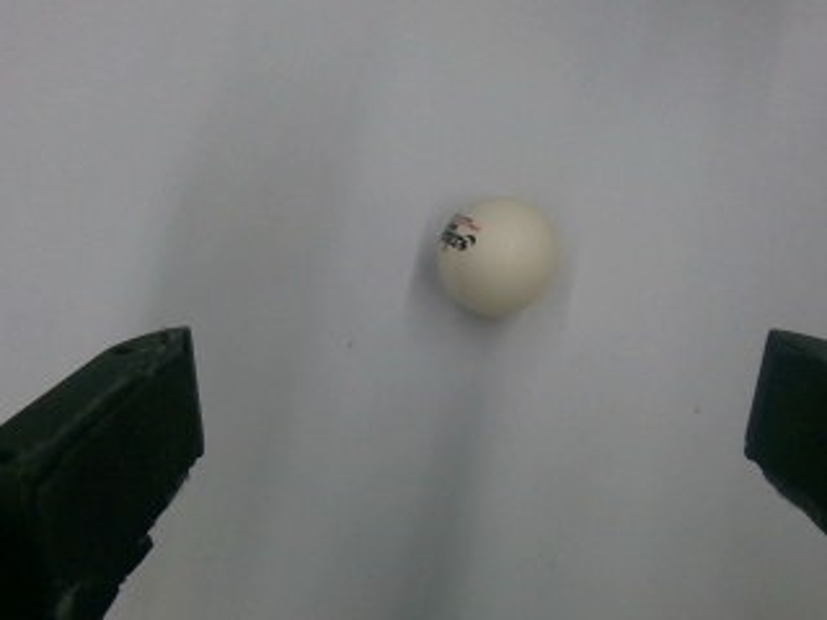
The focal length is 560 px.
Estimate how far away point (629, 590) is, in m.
0.189
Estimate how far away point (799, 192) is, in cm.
20.8
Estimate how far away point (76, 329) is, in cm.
22.8
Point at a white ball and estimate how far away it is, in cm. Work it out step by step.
Pixel: (497, 246)
Edges: (440, 258), (556, 258)
Size in pixels = 556 - 440 = 116 px
True size ≈ 3.8 cm
Depth = focal length · true size / size in pixels = 560 · 3.8 / 116 = 18.3 cm
